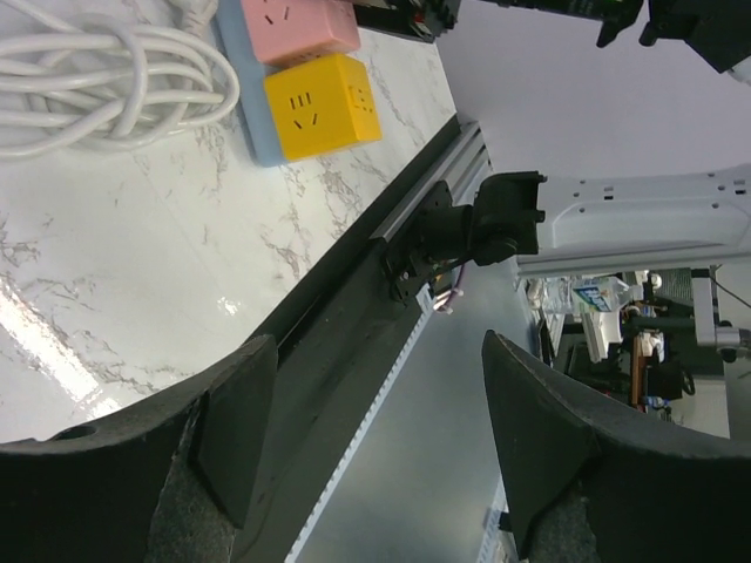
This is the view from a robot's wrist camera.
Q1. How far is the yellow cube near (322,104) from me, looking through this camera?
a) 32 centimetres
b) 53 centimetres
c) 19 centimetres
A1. a

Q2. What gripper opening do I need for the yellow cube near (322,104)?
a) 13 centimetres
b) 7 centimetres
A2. b

